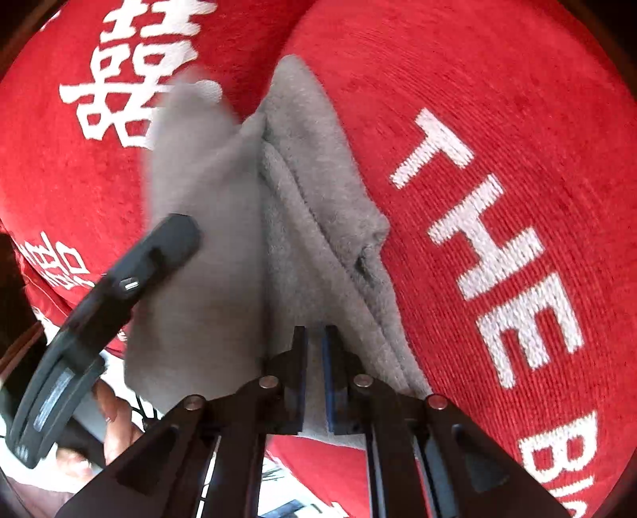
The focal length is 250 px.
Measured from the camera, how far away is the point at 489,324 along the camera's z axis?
67mm

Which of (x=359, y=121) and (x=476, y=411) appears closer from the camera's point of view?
(x=476, y=411)

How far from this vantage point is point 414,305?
0.309 ft

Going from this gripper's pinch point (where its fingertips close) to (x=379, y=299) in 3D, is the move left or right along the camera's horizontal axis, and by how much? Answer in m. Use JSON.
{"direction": "right", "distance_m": 0.026}

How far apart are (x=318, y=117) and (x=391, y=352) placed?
12.4 cm

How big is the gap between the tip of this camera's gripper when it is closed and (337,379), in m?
0.05

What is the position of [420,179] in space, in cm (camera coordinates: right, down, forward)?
(4.1, -3.4, 8.5)

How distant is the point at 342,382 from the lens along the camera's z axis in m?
0.08

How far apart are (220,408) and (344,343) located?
0.198 feet

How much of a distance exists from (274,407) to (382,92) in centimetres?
13.8

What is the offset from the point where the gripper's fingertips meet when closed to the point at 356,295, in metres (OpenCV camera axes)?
(0.016, -0.025, -0.025)

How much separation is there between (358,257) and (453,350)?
5.7 centimetres

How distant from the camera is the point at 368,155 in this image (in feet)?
0.34

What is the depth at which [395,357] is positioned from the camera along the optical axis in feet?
0.32

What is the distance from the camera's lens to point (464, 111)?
6.3 cm

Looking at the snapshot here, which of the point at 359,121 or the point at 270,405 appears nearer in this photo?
the point at 270,405

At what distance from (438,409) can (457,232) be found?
6.0 centimetres

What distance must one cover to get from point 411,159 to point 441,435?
9.8 cm

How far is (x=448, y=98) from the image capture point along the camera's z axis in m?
0.07

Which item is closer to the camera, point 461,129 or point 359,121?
point 461,129

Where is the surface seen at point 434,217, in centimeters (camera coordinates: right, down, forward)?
(4.4, -1.9, 8.2)

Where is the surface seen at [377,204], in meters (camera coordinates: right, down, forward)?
(0.027, -0.028, 0.104)

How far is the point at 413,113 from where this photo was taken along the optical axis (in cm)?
8.1

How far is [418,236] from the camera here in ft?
0.29
